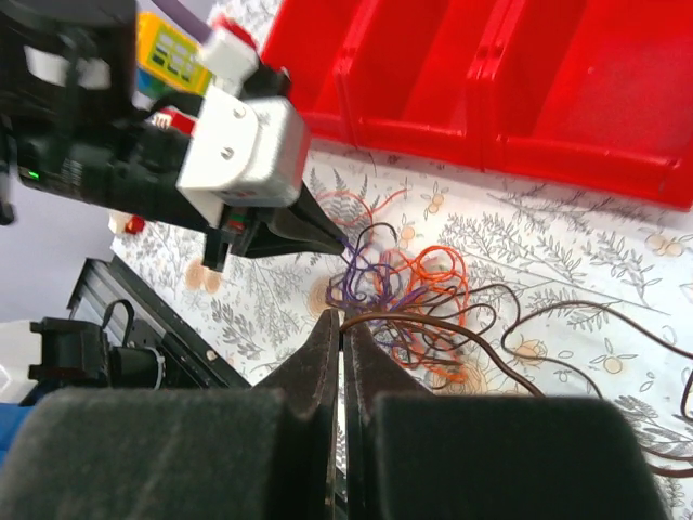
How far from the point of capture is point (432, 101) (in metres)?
0.37

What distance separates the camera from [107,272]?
685 millimetres

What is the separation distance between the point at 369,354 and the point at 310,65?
1.346ft

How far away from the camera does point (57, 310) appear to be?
0.71 metres

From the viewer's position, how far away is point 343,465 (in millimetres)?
340

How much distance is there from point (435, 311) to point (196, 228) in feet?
0.59

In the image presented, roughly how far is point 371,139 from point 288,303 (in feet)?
0.57

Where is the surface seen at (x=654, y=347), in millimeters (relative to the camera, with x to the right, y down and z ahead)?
(175, 47, 239)

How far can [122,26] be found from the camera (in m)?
0.19

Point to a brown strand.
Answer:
[410, 315]

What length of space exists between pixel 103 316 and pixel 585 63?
2.255ft

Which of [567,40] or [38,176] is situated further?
[567,40]

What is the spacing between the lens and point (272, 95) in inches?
7.10

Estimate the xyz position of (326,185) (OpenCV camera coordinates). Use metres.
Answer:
(-0.020, -0.079, 0.425)

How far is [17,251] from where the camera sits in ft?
2.12

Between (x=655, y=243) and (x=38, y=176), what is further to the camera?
(x=655, y=243)

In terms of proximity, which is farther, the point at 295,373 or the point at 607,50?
the point at 607,50

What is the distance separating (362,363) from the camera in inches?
3.71
